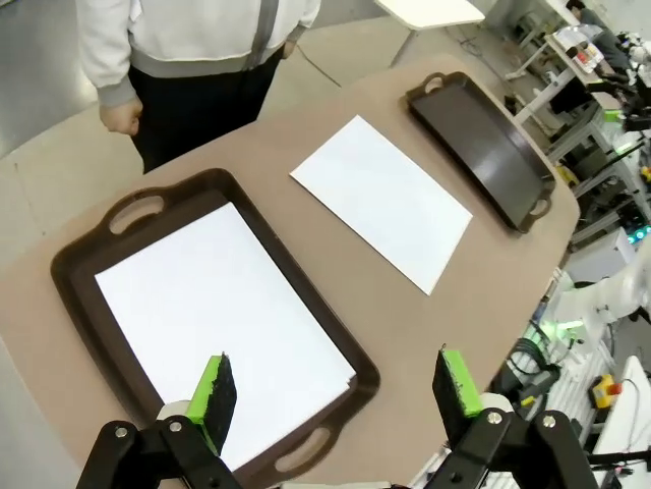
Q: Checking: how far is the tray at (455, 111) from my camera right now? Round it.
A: Maybe 80 cm.
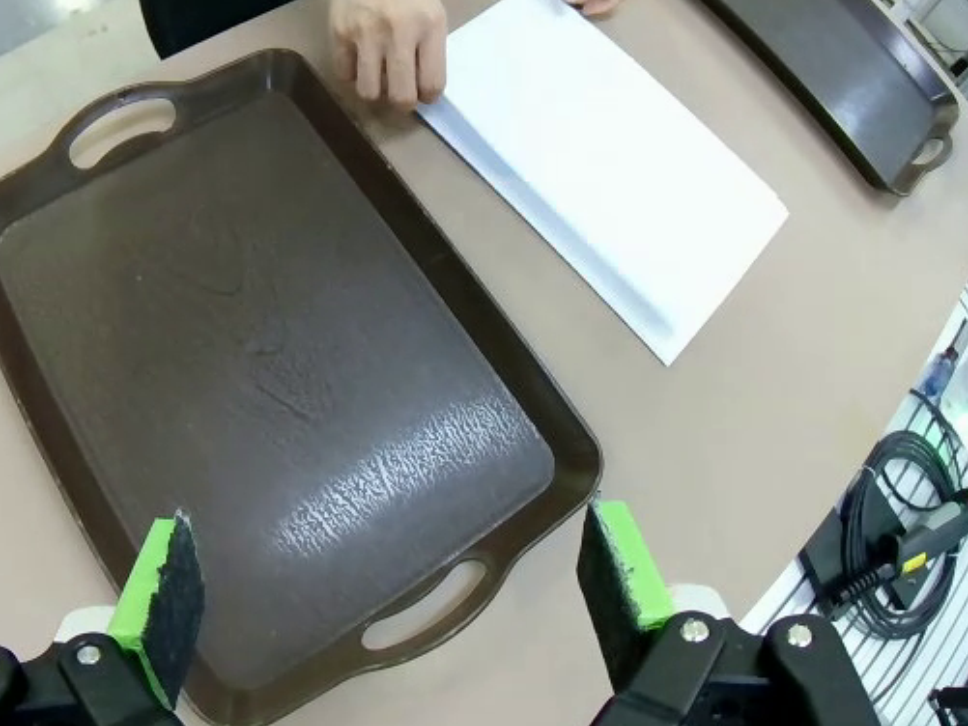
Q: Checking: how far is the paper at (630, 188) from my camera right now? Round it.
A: Maybe 52 cm.
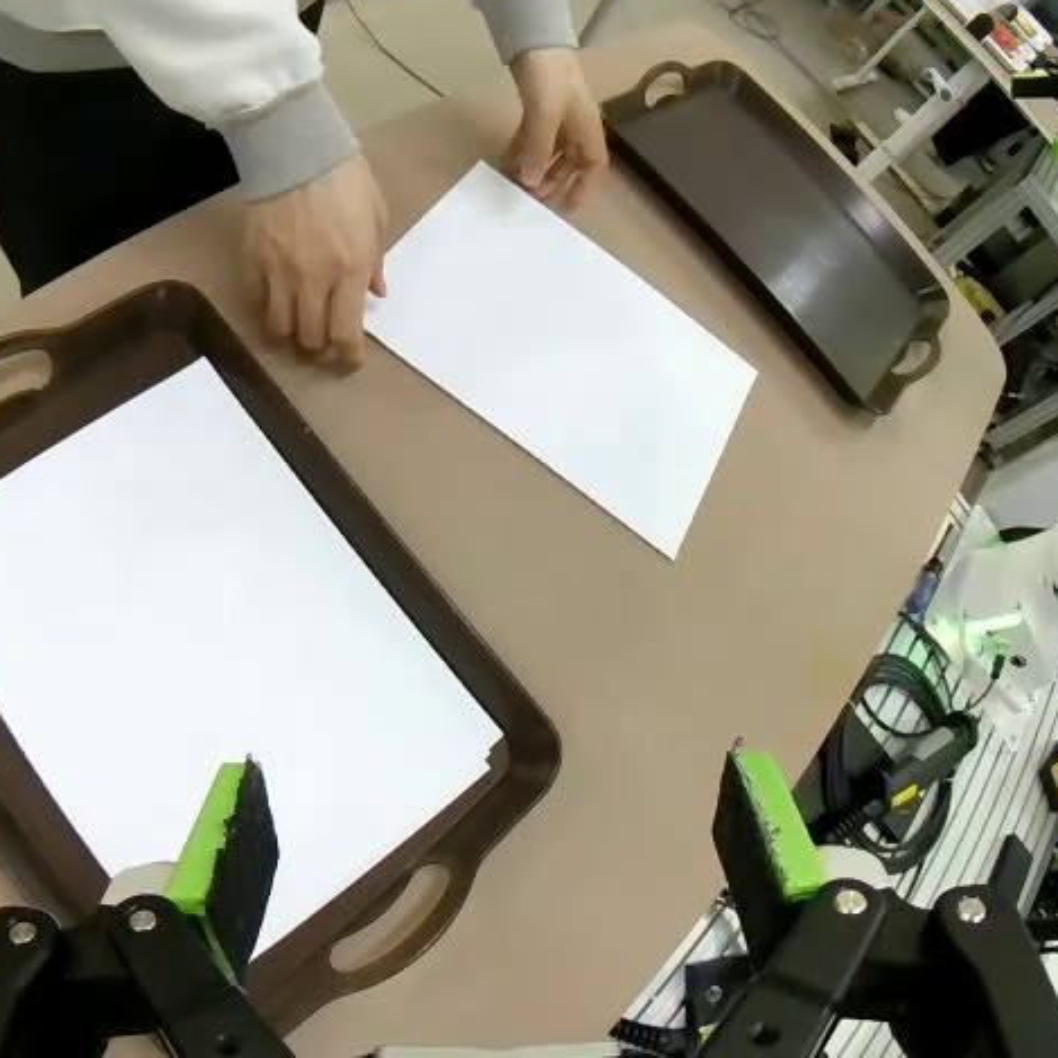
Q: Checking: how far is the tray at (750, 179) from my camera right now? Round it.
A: Maybe 77 cm.
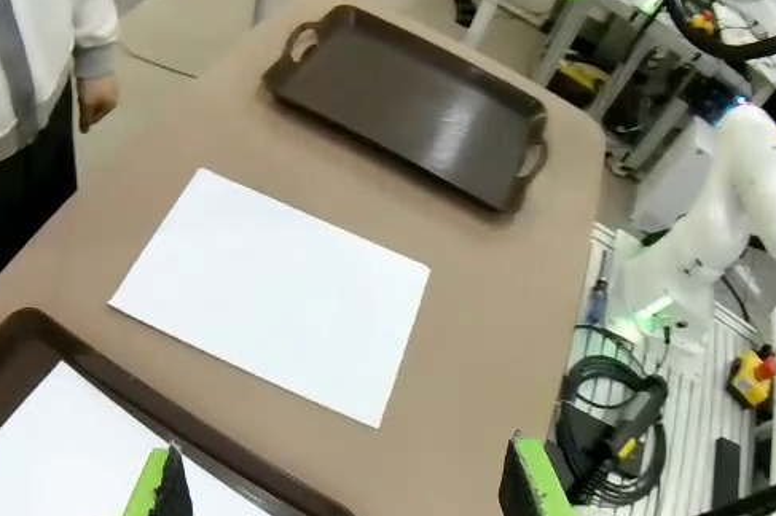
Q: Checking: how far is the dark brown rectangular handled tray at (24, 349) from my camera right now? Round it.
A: Maybe 51 cm.
